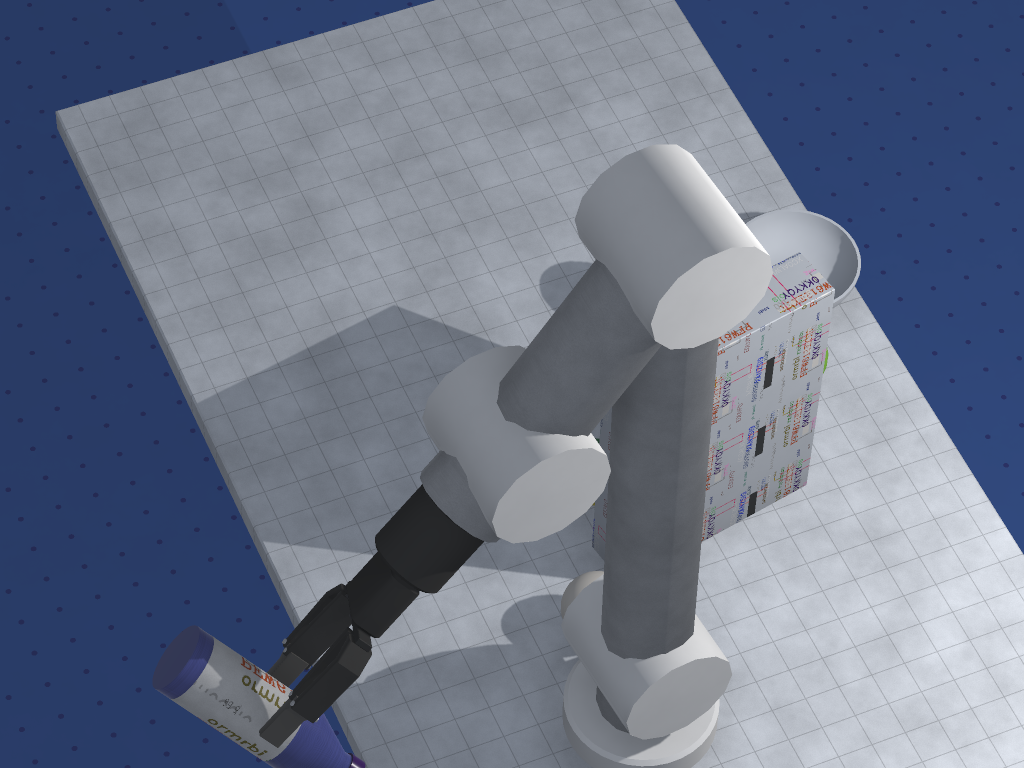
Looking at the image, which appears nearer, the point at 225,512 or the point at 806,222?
the point at 806,222

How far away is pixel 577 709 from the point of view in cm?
328.6

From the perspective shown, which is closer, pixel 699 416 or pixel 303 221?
pixel 699 416

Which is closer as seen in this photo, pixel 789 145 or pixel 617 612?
pixel 617 612

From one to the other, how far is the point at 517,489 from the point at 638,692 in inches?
15.03

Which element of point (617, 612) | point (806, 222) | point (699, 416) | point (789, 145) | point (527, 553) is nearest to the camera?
point (699, 416)

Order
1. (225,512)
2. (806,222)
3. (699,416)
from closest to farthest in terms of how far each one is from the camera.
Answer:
(699,416)
(806,222)
(225,512)

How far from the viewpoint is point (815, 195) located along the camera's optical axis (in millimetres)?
4683

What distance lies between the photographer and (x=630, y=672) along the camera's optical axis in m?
3.178

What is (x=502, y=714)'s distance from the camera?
3.323 meters

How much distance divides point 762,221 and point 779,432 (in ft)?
1.093

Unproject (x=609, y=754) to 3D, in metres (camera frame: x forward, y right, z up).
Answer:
(3.259, 0.086, -0.328)

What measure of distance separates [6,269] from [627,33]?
106.6 cm

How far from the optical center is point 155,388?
4.464 metres

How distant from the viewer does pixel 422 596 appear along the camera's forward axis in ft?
11.157

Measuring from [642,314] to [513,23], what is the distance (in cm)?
114.6

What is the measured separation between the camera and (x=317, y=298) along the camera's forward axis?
11.868 feet

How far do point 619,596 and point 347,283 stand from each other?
635 mm

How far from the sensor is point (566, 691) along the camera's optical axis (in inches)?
129.92

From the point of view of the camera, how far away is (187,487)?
437.3 centimetres

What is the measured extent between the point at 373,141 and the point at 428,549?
0.922 meters

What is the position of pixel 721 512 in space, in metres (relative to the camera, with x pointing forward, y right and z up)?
(3.427, 0.195, -0.120)

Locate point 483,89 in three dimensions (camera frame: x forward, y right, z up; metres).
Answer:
(3.795, -0.029, 0.304)
